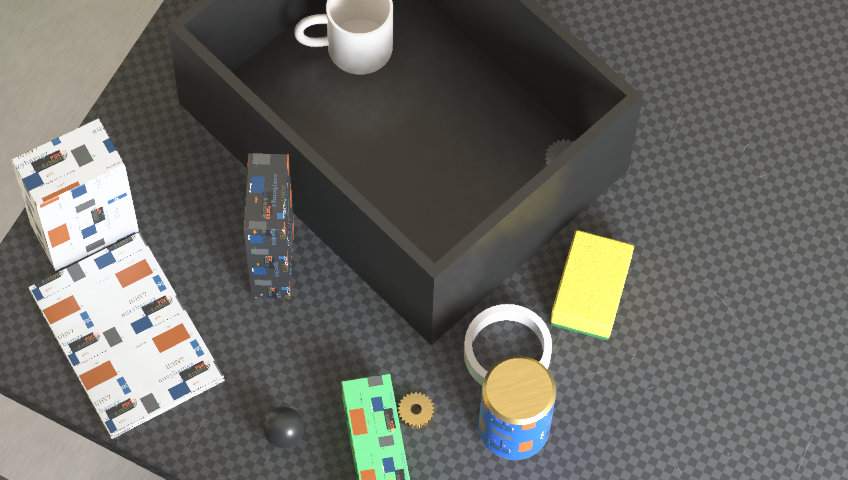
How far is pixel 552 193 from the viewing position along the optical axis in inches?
99.05

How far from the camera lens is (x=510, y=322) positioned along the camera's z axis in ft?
8.489

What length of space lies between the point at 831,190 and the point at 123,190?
2.518 feet

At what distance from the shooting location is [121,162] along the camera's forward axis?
8.153ft

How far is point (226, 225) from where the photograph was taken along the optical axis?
103.58 inches

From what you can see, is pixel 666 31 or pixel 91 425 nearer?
pixel 91 425

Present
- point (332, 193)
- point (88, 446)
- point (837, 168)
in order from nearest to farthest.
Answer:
point (332, 193)
point (837, 168)
point (88, 446)

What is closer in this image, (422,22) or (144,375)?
(144,375)

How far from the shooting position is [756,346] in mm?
2580

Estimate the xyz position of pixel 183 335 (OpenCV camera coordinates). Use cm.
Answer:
(-25.3, 10.0, 256.4)

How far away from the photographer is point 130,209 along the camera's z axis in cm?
257.3

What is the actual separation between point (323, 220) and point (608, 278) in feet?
1.006

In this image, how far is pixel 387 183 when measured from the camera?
265.2 cm

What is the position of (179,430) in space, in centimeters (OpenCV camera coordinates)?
(-25.4, 19.8, 253.0)

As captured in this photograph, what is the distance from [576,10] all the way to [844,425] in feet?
1.854

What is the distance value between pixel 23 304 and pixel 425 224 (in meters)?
0.437

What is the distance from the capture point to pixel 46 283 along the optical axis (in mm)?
2587
